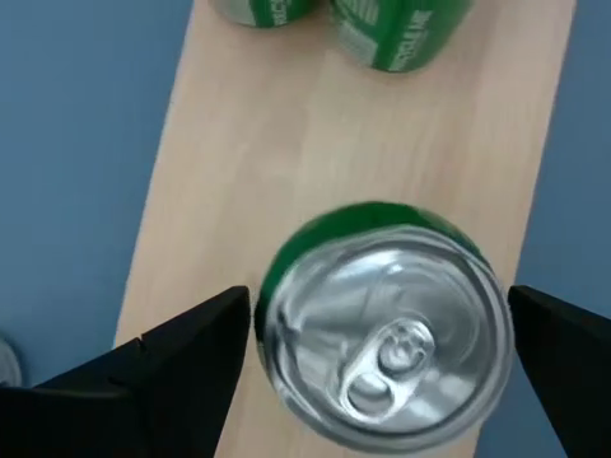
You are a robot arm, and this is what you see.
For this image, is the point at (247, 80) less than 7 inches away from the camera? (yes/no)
no
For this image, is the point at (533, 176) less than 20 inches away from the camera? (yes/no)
yes
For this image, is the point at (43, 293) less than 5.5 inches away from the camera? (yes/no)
no
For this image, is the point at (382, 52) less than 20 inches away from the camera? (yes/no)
yes
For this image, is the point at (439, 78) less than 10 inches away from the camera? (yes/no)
yes
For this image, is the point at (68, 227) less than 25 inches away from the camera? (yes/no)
yes
